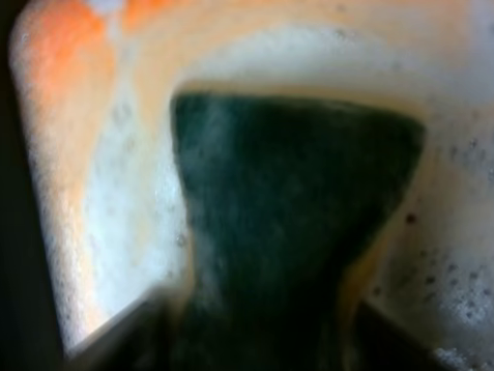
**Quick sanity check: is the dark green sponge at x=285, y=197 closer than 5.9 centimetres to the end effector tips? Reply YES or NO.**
YES

